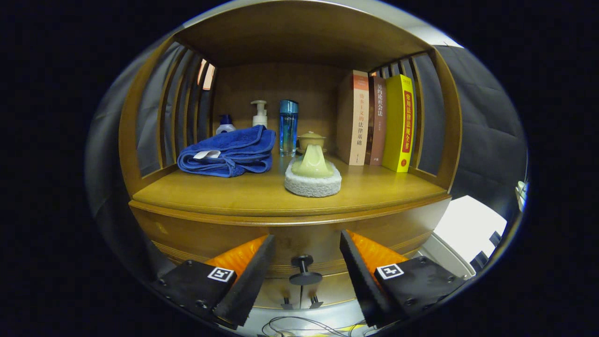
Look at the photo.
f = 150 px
From where the picture was taken, the blue bottle at pixel column 288, row 126 is about 41.4 cm away.
The real-world distance between the countertop at pixel column 234, row 192 and the folded blue towel at pixel column 229, row 151 is approximately 10.2 cm.
In this photo, of the folded blue towel at pixel column 229, row 151 and the countertop at pixel column 234, row 192, the more distant one is the folded blue towel.
distance from pixel column 264, row 141 to the blue bottle at pixel column 288, row 126 is roughly 14.8 cm
The straight-line distance between pixel column 355, row 141 and pixel column 305, row 102 is 23.9 cm.
Of the two, pixel column 192, row 166 and pixel column 264, row 141, the one nearest the camera is pixel column 192, row 166.
